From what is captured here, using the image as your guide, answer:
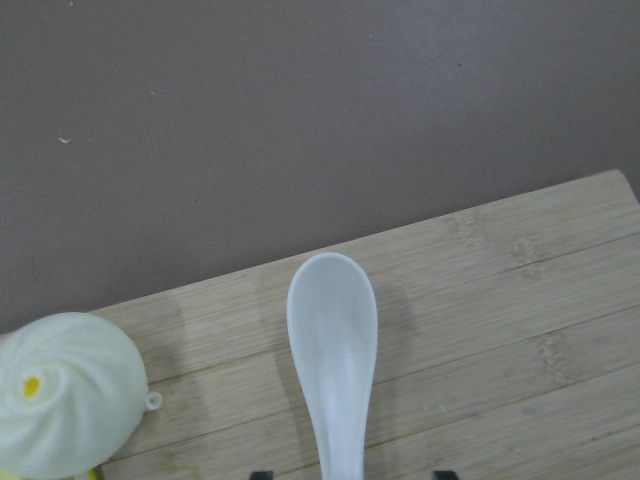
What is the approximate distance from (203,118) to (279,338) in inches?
5.09

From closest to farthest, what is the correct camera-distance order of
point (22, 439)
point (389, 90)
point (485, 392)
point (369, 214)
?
point (22, 439)
point (485, 392)
point (369, 214)
point (389, 90)

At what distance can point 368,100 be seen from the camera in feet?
0.841

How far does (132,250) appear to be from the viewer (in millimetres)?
228

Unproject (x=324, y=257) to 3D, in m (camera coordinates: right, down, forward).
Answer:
(0.002, 0.006, 0.186)

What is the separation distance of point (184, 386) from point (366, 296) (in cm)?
8.3

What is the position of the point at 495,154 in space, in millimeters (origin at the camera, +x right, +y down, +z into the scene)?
(92, -47, 245)

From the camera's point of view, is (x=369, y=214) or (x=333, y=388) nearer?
(x=333, y=388)

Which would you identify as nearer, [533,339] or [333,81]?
[533,339]

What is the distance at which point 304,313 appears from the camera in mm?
187

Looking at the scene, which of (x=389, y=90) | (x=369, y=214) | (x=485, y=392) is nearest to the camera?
(x=485, y=392)

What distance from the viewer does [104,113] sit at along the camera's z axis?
0.831ft

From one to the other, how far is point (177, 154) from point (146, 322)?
3.64 inches

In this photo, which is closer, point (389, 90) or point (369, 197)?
point (369, 197)

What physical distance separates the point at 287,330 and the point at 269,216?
6.2 centimetres

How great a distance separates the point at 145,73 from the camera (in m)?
0.262

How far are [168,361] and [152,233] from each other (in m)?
0.068

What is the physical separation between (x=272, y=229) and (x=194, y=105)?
8.5 cm

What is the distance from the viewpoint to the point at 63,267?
0.225 meters

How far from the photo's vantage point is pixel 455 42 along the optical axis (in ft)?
0.883

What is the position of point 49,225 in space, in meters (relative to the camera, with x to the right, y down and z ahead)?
(-0.135, -0.009, 0.232)

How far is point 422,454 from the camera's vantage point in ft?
0.604

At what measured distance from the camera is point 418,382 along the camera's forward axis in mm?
193
